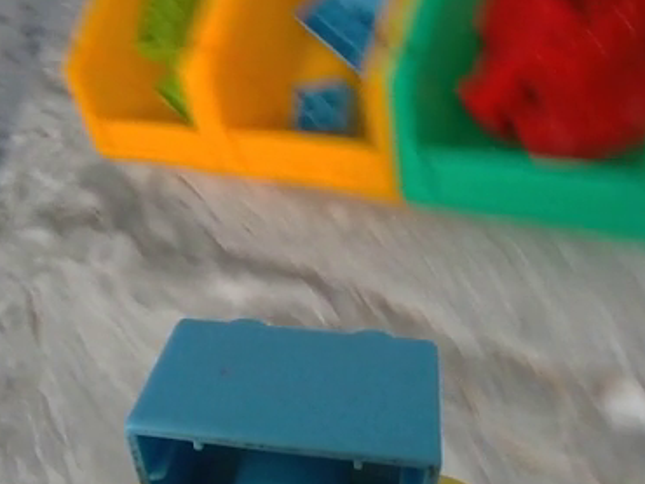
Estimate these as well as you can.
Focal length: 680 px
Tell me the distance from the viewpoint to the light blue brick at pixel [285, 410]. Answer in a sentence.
The light blue brick at pixel [285, 410] has a depth from the camera of 71 mm.
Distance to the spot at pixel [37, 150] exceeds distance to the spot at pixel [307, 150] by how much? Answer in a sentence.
Subtracting the depth of the spot at pixel [307, 150] from that of the spot at pixel [37, 150] gives 208 mm.
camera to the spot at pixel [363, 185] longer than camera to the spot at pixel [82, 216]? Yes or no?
No
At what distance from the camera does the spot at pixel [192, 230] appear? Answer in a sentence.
From the viewpoint of this photo, the spot at pixel [192, 230] is 446 mm away.
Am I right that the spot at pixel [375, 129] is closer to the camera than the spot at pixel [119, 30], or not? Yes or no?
Yes
